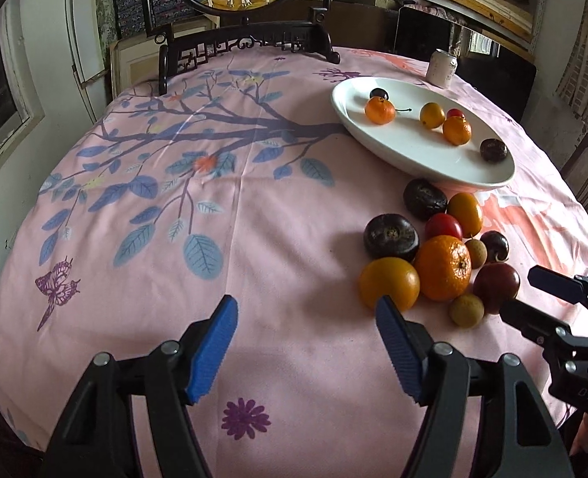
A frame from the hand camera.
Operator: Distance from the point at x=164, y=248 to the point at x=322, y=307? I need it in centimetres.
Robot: ~12.3 cm.
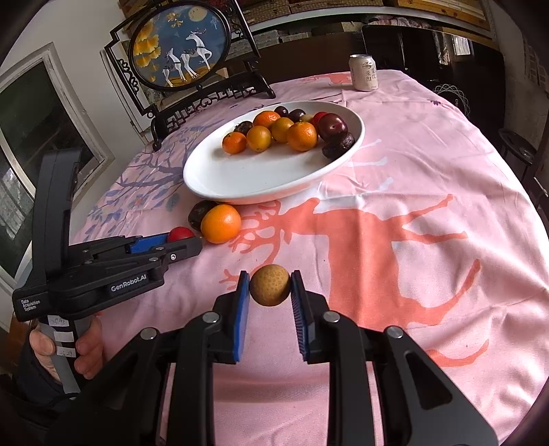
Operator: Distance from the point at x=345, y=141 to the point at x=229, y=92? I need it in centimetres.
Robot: ~50.1 cm.
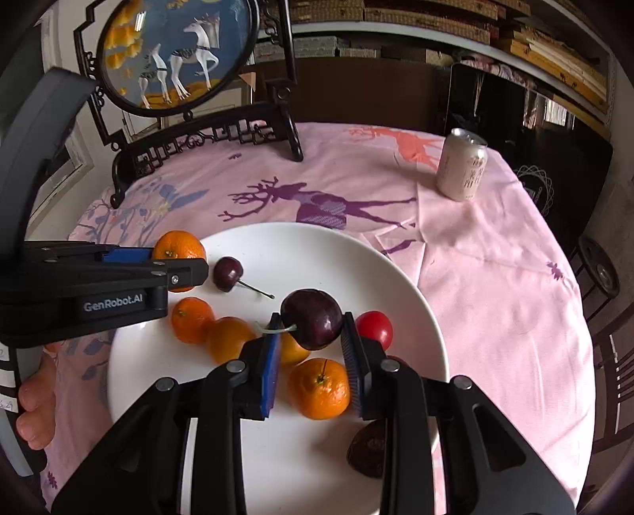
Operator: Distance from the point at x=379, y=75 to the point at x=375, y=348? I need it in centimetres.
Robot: ~103.3 cm.
